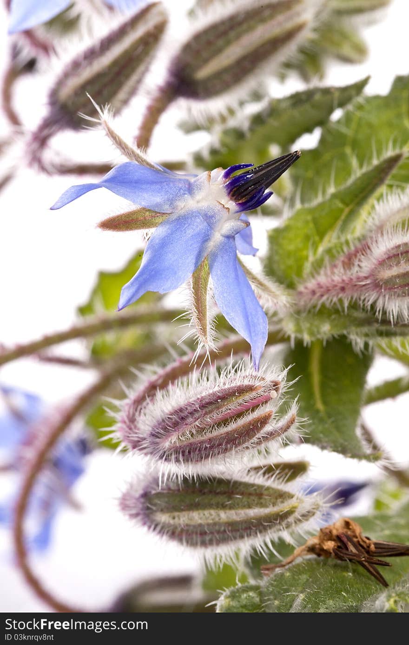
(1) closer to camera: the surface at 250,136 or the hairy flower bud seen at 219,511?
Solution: hairy flower bud seen at 219,511
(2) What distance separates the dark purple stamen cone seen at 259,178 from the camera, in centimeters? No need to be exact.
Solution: 9
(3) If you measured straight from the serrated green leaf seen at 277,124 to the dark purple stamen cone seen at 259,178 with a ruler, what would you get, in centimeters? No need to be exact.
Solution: 3
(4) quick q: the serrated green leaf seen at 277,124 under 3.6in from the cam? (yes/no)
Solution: No
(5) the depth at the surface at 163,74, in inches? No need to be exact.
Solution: 5
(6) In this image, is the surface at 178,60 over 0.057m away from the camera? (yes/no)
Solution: Yes
